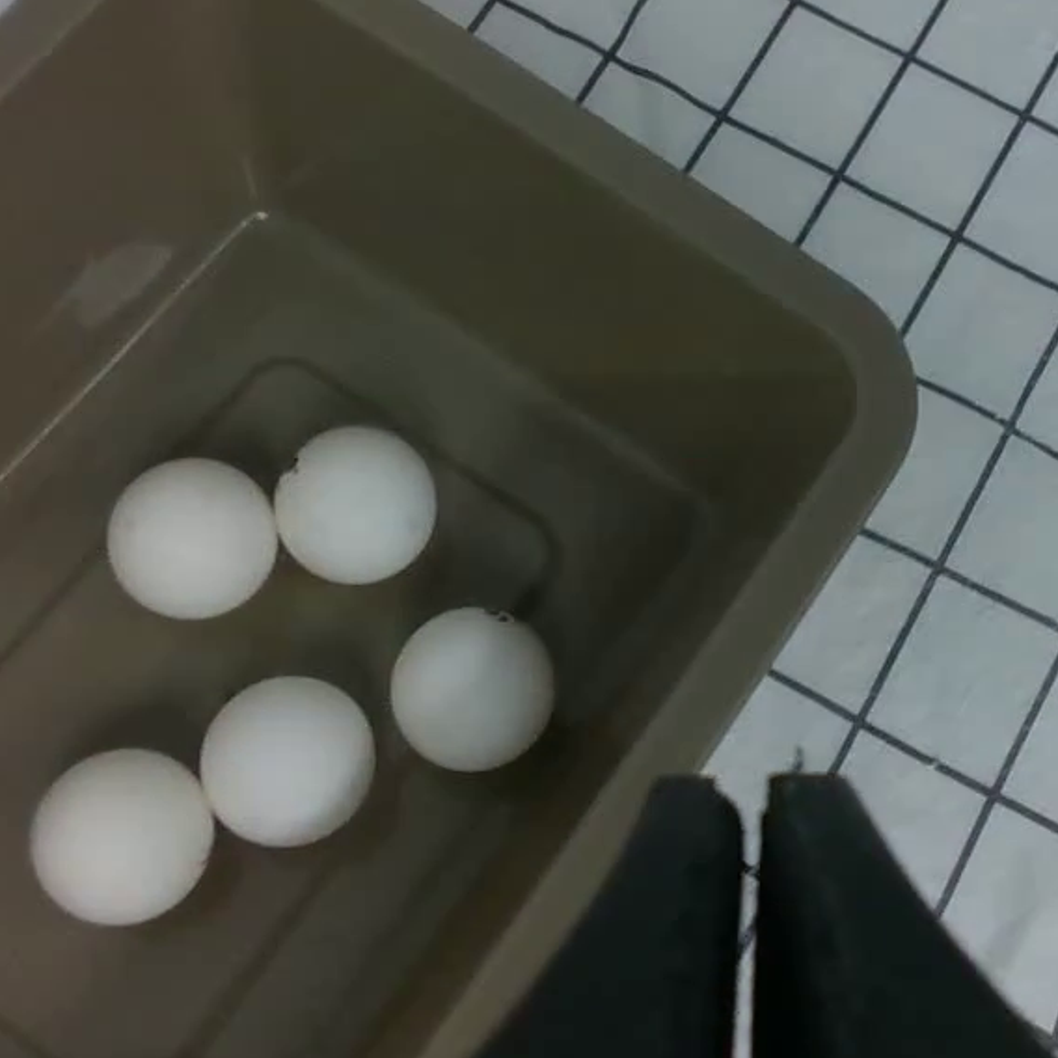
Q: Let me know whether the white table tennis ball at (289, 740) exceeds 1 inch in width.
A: yes
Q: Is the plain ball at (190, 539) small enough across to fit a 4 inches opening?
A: yes
